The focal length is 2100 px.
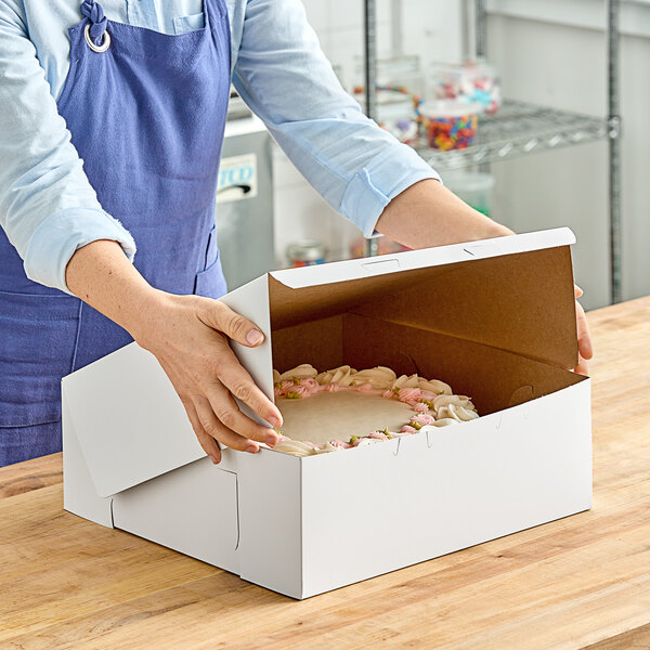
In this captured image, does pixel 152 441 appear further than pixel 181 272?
No

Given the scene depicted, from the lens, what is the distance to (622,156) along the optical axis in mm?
6497

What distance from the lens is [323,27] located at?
20.1ft

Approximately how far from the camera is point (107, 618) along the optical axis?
1772 mm

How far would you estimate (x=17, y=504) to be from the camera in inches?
87.0

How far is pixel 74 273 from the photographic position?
2022 mm

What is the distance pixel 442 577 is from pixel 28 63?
2.66ft

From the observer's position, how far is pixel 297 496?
1734 mm

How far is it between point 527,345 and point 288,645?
2.22 feet

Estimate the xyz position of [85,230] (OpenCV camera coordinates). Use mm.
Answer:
(-229, -91, 2009)

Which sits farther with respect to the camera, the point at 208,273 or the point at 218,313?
the point at 208,273

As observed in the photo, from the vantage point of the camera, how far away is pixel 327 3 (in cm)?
611

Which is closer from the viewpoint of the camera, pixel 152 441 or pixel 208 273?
pixel 152 441

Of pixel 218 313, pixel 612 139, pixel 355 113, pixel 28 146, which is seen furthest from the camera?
pixel 612 139

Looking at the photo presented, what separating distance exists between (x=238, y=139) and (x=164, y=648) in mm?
3506

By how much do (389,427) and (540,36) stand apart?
15.3ft

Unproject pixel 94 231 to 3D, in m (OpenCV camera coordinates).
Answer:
(-0.22, -0.09, 2.01)

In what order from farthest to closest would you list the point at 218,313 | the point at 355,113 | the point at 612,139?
1. the point at 612,139
2. the point at 355,113
3. the point at 218,313

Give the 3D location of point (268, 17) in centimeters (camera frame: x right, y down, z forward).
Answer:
(-7, -40, 272)

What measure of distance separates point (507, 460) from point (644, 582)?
0.22 meters

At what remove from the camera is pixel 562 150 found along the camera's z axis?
267 inches

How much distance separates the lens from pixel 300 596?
179 cm

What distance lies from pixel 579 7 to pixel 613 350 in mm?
3617
